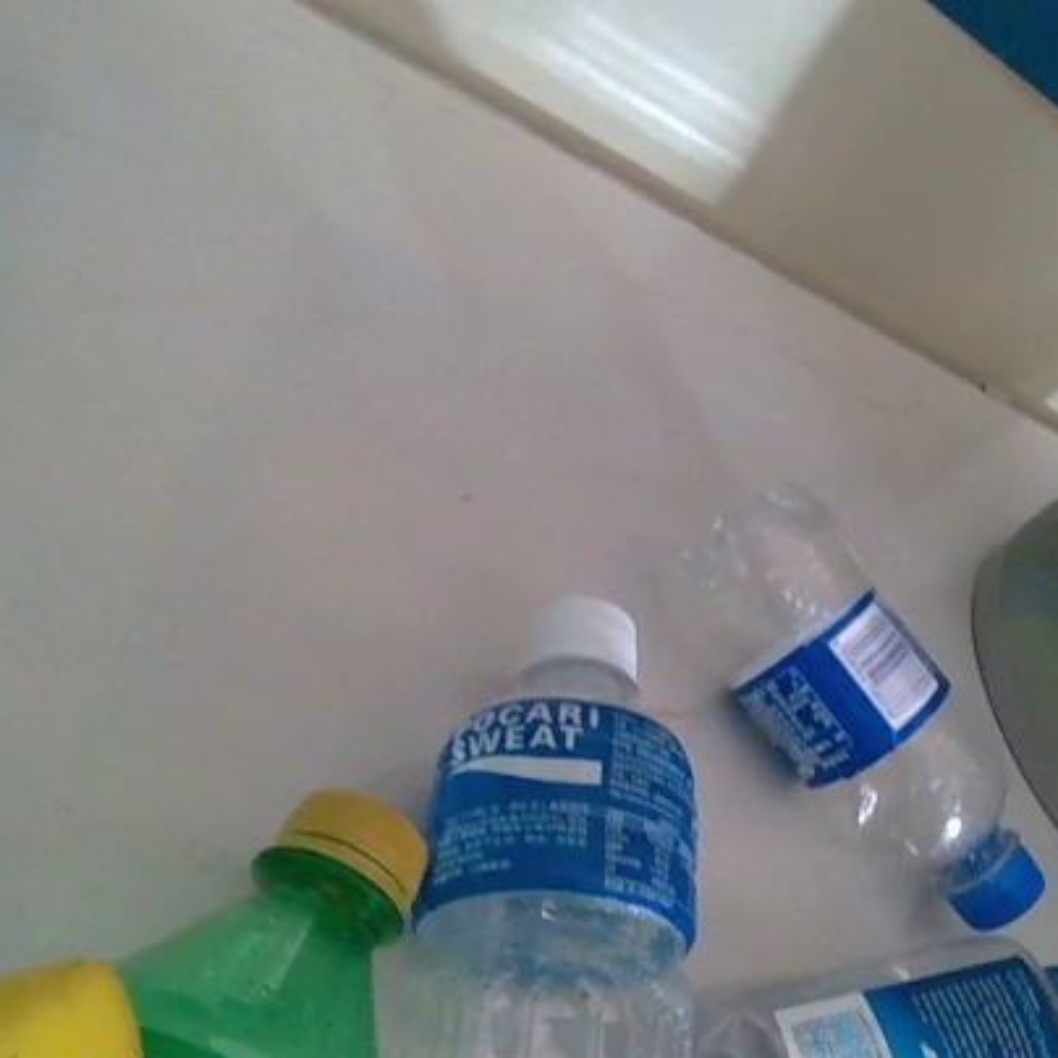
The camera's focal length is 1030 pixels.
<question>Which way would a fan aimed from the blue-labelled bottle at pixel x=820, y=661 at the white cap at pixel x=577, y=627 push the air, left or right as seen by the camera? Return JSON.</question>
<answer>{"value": "left"}</answer>
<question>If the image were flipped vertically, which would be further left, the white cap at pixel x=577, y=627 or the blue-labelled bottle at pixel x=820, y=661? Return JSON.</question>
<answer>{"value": "the white cap"}</answer>
